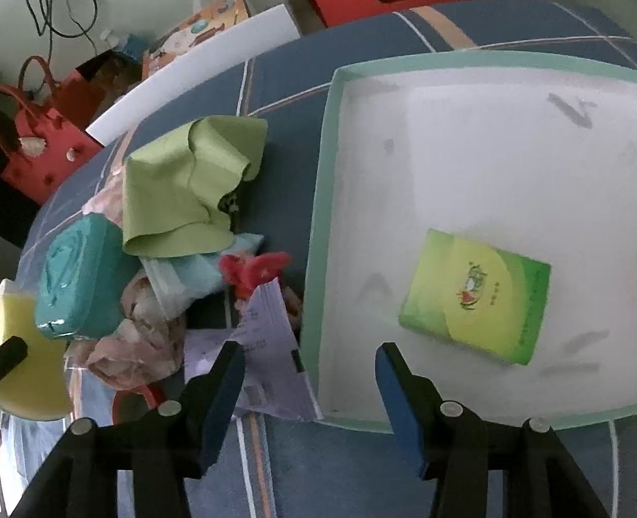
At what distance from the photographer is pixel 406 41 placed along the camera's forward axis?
0.819 feet

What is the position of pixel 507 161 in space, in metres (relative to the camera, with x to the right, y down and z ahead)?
(0.118, -0.061, 0.162)

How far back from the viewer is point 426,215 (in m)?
0.168

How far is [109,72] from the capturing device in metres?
0.489

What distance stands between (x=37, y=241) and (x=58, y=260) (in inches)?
15.58

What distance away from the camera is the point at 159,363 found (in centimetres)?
17.2

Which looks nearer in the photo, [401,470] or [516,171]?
[401,470]

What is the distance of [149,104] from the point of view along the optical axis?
1.343 feet

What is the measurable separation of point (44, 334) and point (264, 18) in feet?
1.437

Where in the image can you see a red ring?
(138,404)

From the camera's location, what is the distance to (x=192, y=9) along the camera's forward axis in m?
0.502

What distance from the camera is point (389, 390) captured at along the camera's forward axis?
0.096 meters

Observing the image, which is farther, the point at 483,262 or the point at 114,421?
the point at 114,421

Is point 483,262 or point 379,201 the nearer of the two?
point 483,262

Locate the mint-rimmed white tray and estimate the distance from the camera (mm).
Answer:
[324,233], 164 mm

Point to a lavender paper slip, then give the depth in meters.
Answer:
[265, 356], 0.128 meters

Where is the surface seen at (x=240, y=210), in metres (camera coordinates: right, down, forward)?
(-0.056, -0.035, 0.220)

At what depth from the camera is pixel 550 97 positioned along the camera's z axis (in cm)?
16.4

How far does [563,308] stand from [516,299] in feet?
0.138

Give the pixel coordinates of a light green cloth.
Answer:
(189, 185)

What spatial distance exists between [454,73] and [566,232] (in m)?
0.140
